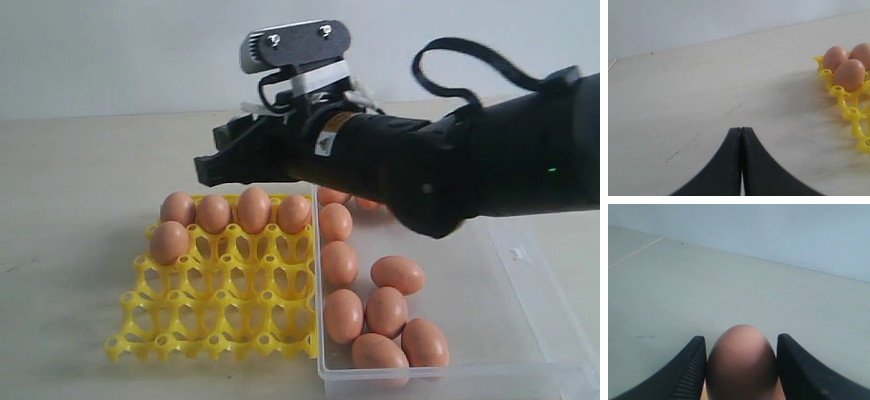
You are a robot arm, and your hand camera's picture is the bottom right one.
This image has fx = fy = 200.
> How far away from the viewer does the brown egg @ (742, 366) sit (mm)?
98
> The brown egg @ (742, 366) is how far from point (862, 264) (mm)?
427
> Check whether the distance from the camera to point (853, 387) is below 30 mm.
No
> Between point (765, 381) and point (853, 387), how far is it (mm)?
43
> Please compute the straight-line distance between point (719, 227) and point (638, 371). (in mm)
422
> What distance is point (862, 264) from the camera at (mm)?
426
